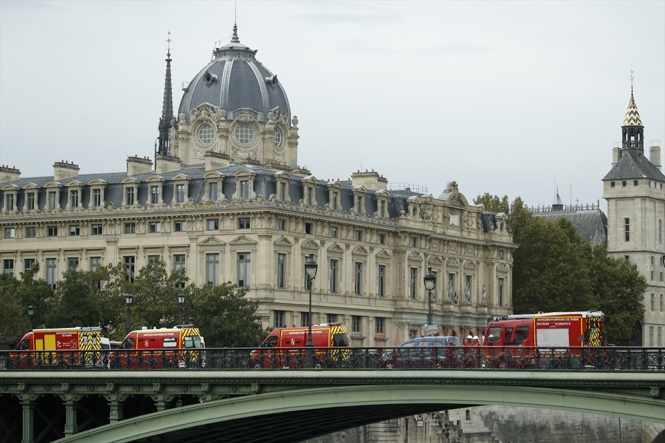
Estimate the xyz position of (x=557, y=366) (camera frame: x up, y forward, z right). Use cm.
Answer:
(-432, 5016, 669)

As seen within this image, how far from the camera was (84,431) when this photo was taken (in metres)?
59.9

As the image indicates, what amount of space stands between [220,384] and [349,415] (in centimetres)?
795

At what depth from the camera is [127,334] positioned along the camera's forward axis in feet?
253

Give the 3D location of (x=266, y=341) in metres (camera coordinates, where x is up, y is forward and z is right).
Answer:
(-5.48, 77.19, -3.03)

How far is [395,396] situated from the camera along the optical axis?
51875mm

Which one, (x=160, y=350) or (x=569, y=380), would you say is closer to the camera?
(x=569, y=380)

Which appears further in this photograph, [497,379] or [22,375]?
[22,375]

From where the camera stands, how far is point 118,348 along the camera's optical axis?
3063 inches

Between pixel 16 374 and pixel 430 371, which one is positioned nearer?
pixel 430 371

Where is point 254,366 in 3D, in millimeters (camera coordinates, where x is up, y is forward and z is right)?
(-4797, 55906, -2577)

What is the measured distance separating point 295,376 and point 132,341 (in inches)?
884

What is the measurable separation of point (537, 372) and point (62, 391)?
19.2m

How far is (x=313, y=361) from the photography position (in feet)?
179

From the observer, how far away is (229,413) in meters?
54.7

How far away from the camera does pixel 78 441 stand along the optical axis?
59156mm

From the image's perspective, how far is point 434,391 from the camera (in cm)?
5122

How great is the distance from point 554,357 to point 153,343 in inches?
1092

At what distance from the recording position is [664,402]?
4606 cm

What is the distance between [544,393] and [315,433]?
785 inches

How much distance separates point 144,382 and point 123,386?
1.23 m
